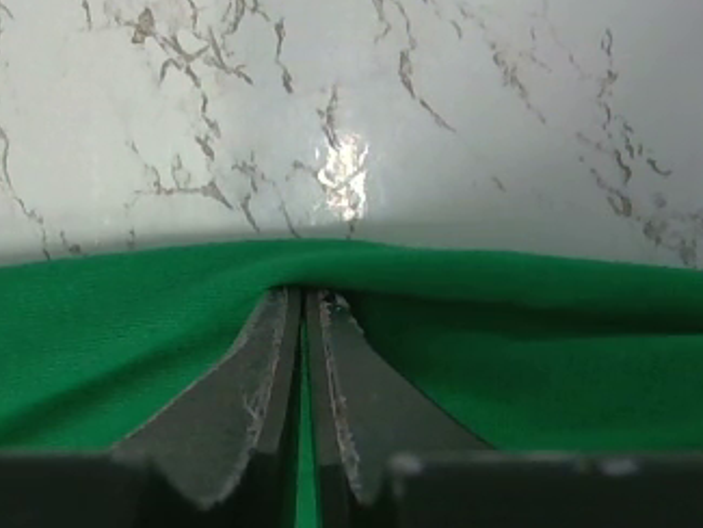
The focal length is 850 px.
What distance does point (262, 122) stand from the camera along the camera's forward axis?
0.492 feet

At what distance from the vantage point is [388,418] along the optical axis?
89 mm

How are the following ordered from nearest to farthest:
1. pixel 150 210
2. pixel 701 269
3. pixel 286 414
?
pixel 286 414, pixel 701 269, pixel 150 210

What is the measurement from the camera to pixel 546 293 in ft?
0.425

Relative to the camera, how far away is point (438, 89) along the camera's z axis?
138 mm

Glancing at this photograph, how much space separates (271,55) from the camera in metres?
0.146

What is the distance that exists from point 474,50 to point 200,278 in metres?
0.063

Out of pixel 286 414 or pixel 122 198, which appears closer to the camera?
pixel 286 414

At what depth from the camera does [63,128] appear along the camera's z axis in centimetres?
16.4

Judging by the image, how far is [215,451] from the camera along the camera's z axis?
79mm

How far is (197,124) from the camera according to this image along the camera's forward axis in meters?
0.154

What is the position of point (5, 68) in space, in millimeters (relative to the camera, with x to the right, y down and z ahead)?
(-70, -40, 165)

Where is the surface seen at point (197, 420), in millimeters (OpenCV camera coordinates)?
(-16, 16, 88)

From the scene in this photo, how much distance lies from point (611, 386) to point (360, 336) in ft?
0.137

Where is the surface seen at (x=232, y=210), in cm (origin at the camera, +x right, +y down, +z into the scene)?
(-2.2, -1.0, 15.7)

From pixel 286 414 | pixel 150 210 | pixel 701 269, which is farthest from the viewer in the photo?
pixel 150 210

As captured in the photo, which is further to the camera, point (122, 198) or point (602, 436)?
point (122, 198)

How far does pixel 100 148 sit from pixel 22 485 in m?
0.138

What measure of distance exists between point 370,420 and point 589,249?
0.064 meters

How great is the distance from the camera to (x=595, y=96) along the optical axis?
130mm

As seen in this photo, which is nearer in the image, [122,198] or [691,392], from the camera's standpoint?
[691,392]

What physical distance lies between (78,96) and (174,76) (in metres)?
0.022

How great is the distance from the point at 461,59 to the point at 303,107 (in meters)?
0.029
